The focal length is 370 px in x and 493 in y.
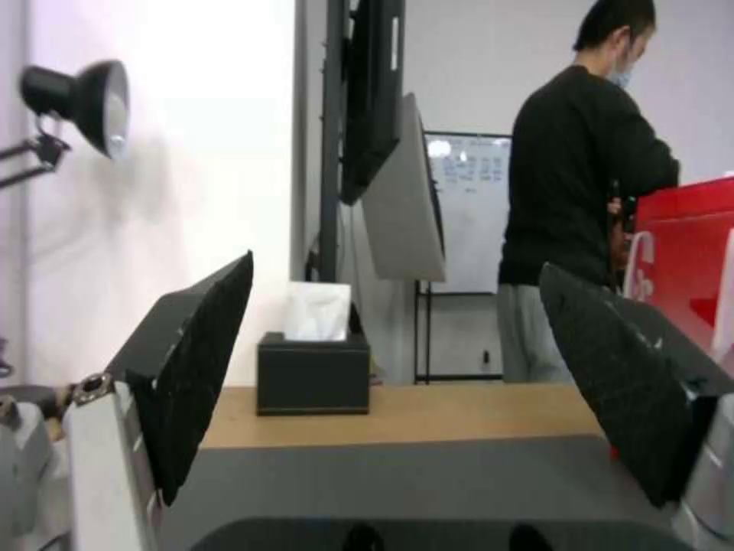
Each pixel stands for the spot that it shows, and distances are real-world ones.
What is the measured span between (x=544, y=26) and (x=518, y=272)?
257.9 centimetres

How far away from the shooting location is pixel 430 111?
3095mm

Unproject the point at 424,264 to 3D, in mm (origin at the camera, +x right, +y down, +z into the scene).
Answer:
(313, -62, 2003)

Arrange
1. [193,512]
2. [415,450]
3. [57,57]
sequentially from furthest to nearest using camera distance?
[57,57] → [415,450] → [193,512]

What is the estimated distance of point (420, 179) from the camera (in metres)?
1.791

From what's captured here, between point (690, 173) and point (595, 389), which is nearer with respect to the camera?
point (595, 389)

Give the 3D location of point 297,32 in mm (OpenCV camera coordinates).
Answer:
(-159, -428, 852)

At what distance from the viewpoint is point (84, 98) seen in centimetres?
58.1

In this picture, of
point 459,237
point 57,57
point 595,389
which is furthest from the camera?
point 459,237

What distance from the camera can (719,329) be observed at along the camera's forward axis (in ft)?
1.131

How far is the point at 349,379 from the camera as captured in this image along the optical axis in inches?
26.18

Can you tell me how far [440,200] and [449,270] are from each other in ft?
1.441

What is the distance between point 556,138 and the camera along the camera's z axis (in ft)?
4.106

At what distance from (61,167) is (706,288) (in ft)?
3.491

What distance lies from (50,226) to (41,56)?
26.0 centimetres

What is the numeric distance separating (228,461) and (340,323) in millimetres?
291

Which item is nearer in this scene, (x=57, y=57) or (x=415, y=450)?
(x=415, y=450)

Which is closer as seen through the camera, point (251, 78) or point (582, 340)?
point (582, 340)

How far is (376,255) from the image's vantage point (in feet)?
7.355

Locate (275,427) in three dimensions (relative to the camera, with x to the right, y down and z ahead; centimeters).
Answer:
(-14.9, 18.1, 60.6)

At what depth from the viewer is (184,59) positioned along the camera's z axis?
77.9cm

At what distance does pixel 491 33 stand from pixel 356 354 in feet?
10.314

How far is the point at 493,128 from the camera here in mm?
3117
